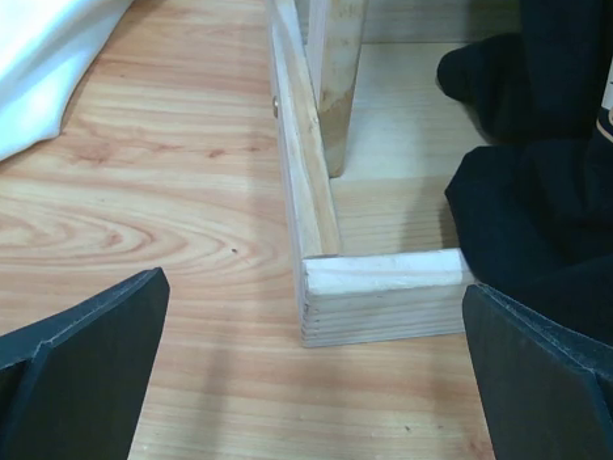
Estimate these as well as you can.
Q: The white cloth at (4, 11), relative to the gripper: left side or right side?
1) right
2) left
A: 2)
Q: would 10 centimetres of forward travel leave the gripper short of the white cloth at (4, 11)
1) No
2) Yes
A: 2)
